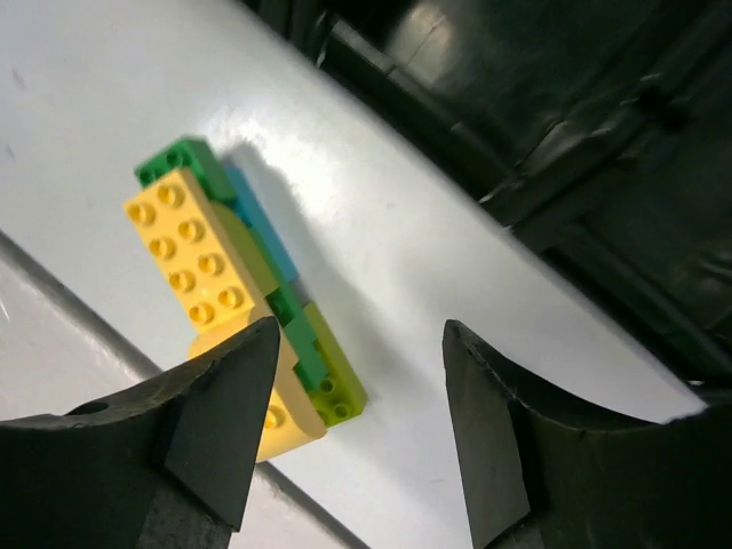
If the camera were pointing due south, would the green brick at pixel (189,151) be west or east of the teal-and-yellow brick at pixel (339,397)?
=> east
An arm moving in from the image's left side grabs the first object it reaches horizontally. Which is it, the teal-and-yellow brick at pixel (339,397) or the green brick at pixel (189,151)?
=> the green brick
